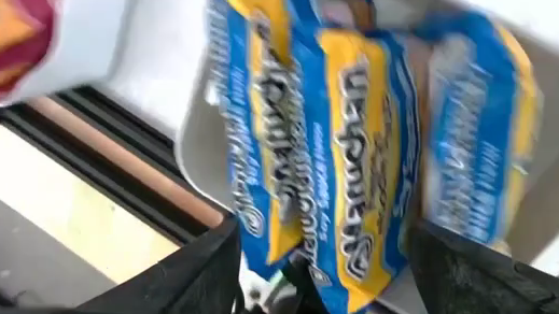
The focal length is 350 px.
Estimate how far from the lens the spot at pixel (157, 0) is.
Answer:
251 millimetres
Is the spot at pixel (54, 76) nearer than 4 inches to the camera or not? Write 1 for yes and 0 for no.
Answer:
0
